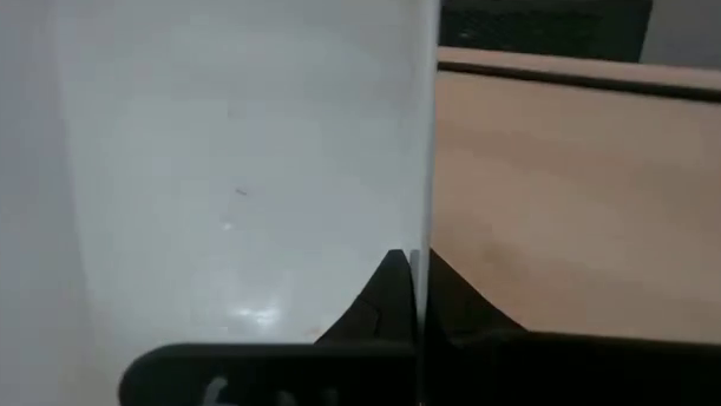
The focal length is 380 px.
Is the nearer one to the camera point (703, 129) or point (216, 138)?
point (216, 138)

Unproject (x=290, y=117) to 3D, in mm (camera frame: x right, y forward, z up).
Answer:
(-32, 175, 39)

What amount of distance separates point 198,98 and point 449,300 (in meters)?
0.155

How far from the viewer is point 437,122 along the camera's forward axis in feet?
1.049

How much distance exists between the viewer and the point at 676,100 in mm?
255

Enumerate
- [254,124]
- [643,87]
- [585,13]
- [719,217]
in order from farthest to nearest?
1. [585,13]
2. [643,87]
3. [719,217]
4. [254,124]

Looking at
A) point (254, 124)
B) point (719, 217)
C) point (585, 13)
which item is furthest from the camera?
point (585, 13)

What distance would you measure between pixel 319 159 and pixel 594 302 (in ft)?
0.658

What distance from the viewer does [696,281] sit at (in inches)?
8.93

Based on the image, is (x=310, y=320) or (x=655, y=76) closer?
(x=310, y=320)

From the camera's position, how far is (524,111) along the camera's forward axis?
293 millimetres

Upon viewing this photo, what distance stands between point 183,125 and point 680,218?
0.294 metres

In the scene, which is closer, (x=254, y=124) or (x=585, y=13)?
(x=254, y=124)

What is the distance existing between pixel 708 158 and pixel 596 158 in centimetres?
6.2

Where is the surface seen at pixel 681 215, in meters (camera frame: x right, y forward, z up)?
(0.202, 0.237, -0.008)

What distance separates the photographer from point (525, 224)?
0.272 m

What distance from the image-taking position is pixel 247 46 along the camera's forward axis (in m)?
0.173

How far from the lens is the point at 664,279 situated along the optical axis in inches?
9.17

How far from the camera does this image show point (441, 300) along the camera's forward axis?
2.90 inches

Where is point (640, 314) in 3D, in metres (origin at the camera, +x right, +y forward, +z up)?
(0.172, 0.233, -0.069)

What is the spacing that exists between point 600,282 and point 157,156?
0.886 ft

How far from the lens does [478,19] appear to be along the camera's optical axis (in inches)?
26.88

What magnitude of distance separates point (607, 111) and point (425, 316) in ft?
0.879
